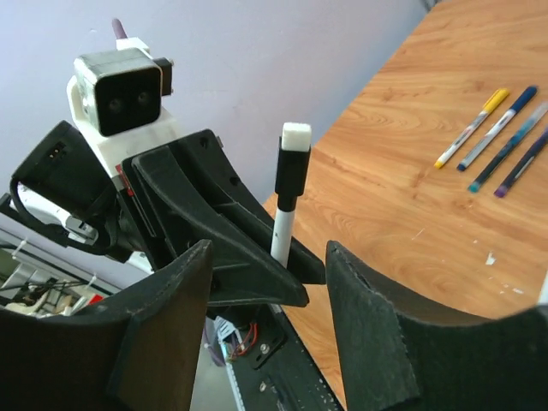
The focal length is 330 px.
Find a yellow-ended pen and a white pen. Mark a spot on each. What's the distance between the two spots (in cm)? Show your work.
Yellow-ended pen: pixel (501, 93), depth ≈ 45.8 cm
White pen: pixel (527, 94), depth ≈ 42.7 cm
Offset in the image plane ≈ 1.7 cm
Depth offset = 45.8 - 42.7 = 3.1 cm
Total distance = √(offset in the image plane² + depth offset²) = √(1.7² + 3.1²) = 3.5 cm
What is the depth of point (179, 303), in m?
0.096
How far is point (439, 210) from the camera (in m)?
0.430
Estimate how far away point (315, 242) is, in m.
0.565
